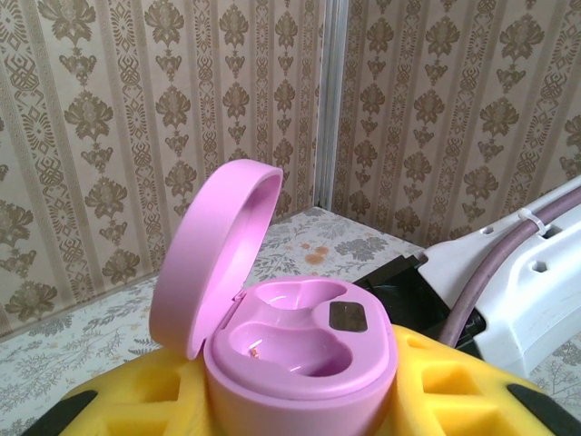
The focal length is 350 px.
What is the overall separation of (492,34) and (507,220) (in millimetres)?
627

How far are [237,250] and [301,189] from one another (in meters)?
0.885

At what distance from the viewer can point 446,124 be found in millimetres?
746

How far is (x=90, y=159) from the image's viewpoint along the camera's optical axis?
557mm

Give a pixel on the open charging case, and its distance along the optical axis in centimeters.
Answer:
(300,358), 7.2 centimeters

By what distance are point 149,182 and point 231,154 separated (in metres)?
0.190

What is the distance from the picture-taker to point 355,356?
6.5 centimetres

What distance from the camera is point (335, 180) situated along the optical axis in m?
0.998

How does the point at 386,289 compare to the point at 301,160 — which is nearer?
the point at 386,289

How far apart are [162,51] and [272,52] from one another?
10.04 inches

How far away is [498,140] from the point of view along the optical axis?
0.685 metres

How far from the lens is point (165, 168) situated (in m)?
0.658

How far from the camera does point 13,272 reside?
0.528 m

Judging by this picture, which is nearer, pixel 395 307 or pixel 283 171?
pixel 395 307

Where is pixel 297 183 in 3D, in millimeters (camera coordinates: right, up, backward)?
(10, 93, -957)

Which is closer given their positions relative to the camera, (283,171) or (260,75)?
(260,75)

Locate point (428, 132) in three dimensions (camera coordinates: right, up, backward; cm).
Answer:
(29.8, 19.0, -77.5)

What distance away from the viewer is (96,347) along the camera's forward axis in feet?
1.657
